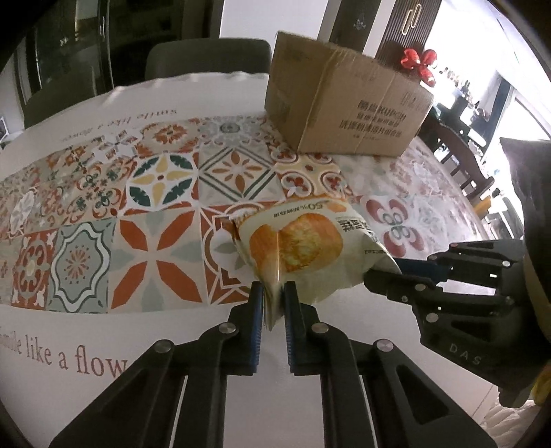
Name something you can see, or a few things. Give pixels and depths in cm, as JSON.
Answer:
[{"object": "brown cardboard box", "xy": [344, 103], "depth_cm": 20.5}, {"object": "tile-patterned cloth", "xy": [155, 193], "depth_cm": 19.7}]

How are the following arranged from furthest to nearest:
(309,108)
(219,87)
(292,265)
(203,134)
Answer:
(219,87) > (203,134) > (309,108) > (292,265)

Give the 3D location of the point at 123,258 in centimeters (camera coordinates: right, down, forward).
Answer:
(-13.4, 2.1, 15.4)

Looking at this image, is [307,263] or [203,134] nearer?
[307,263]

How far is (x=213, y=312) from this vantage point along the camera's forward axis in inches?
5.83

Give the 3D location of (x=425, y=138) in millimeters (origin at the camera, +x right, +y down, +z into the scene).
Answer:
(550, -347, 559)

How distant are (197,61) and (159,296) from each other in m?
0.604

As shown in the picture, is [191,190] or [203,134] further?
[203,134]

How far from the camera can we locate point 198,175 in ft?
0.721

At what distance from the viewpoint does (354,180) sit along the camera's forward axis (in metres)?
0.263

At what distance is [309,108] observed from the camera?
207 millimetres

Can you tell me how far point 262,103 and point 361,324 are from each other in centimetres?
39.1

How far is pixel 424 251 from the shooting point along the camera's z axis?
0.722ft

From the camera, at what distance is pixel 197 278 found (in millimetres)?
160

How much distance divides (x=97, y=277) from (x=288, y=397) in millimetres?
188

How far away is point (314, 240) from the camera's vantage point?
4.87 inches

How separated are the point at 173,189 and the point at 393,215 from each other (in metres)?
0.265

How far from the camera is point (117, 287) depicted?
139 millimetres
